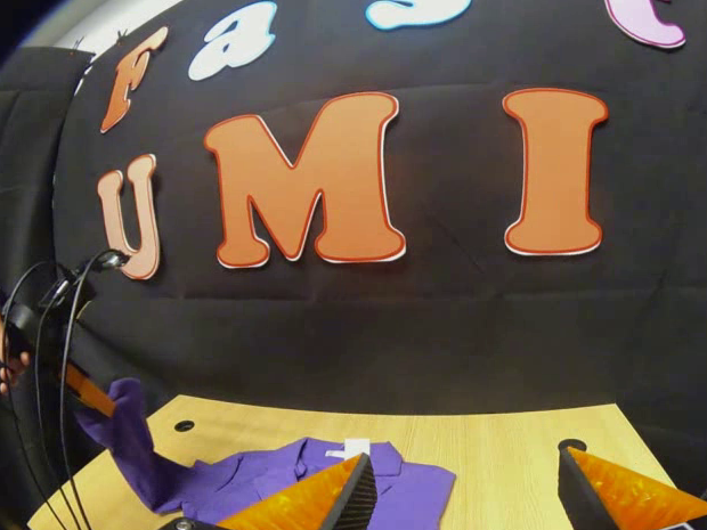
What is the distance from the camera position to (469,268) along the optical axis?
22.35 inches

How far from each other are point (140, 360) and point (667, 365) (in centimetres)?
130.0

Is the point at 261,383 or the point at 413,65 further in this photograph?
the point at 261,383

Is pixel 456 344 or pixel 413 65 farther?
pixel 456 344

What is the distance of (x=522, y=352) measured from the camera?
0.589m

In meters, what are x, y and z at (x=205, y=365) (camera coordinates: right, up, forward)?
(-0.375, -0.258, 0.819)

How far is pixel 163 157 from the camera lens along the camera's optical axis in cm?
68.9

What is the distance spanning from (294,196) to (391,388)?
45.0cm

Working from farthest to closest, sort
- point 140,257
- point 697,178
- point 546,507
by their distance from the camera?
point 140,257, point 697,178, point 546,507

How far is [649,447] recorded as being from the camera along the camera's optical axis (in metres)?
0.525

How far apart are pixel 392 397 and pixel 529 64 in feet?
2.413

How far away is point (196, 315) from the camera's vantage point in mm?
772

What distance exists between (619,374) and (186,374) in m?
1.013

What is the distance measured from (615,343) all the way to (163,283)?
961 millimetres

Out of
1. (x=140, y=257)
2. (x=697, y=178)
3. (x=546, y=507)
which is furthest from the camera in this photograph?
(x=140, y=257)

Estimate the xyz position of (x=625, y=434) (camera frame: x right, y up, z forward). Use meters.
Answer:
(0.472, -0.347, 0.456)

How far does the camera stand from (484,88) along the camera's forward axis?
47.4cm

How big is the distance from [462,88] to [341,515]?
58.0cm

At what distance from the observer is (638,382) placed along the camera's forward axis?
0.528 metres

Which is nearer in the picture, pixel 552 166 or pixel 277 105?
pixel 552 166

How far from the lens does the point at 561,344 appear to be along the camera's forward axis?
56.3 centimetres

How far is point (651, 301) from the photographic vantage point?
48.3cm

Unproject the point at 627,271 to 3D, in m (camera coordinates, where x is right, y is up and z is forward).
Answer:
(0.450, -0.002, 0.486)
